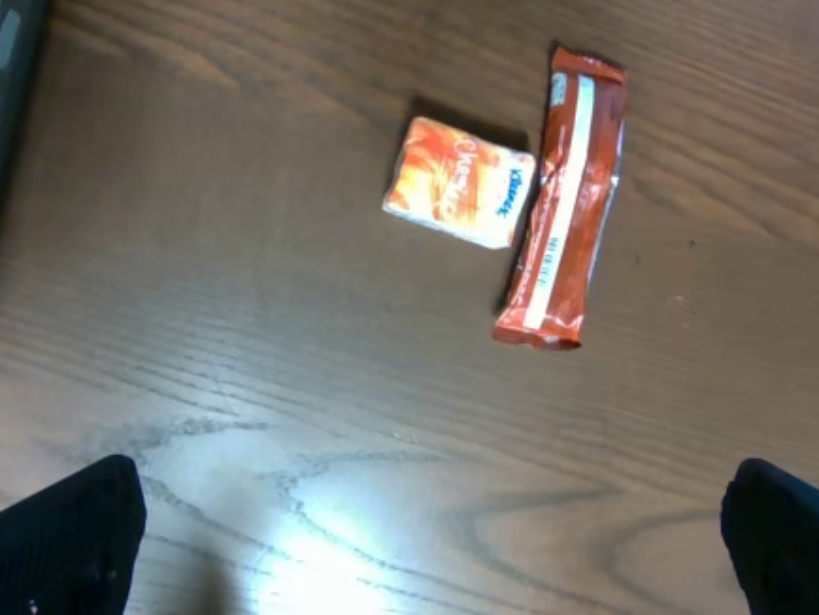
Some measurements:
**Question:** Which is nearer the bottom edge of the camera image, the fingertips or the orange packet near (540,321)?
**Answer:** the fingertips

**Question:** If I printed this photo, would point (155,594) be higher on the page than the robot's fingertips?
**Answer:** no

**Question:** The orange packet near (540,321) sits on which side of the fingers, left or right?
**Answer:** right

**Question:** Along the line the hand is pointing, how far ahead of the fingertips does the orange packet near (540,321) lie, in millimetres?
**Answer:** 232

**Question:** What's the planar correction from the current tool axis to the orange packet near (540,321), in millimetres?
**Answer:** 63 right, 104 down

